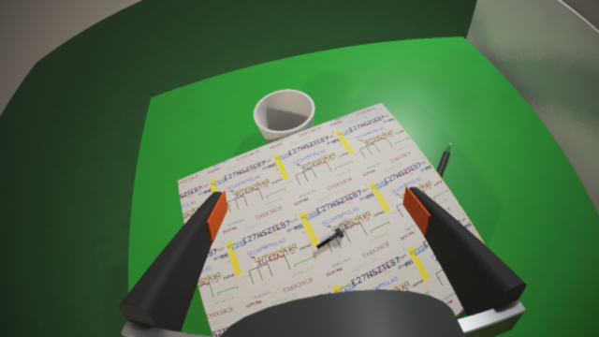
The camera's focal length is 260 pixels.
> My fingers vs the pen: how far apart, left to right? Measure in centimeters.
19.1 to the right
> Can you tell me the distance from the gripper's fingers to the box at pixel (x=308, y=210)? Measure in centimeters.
9.1
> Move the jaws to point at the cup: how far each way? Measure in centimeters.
3.0 to the left, 0.9 up
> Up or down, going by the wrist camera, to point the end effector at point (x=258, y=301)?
down
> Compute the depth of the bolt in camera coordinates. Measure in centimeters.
21.7
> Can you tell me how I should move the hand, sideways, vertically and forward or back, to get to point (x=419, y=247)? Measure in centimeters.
9.6 to the right, 6.9 down, 3.3 forward
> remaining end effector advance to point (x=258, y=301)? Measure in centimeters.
1.0
